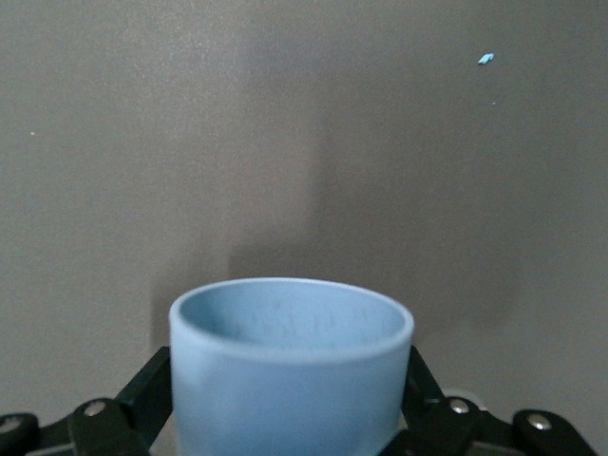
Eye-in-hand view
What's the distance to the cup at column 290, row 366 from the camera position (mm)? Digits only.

93

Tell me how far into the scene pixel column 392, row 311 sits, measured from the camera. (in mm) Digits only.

148

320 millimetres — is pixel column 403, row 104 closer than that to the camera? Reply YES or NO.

YES

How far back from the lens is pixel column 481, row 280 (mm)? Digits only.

168

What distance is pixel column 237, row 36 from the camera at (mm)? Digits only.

166

